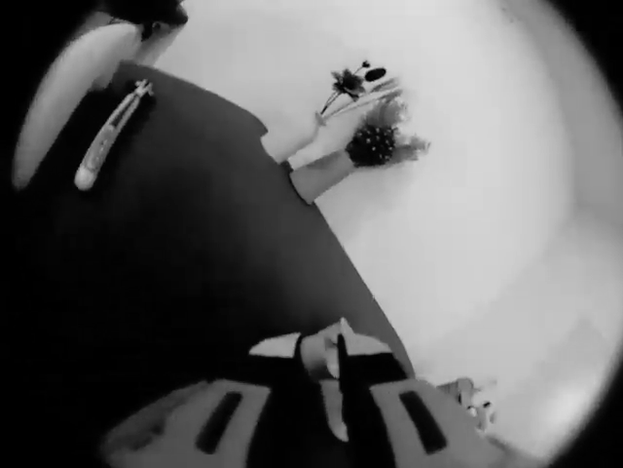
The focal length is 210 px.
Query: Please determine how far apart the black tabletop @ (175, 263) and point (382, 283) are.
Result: 721 mm
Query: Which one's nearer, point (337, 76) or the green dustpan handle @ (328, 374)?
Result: The green dustpan handle @ (328, 374)
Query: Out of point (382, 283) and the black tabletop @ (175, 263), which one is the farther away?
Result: Point (382, 283)
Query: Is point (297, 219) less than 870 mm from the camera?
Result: Yes
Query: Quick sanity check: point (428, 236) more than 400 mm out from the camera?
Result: Yes
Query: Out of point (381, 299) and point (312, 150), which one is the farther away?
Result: Point (381, 299)
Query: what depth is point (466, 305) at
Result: 789 mm
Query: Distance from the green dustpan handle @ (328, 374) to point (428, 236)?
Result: 681 mm
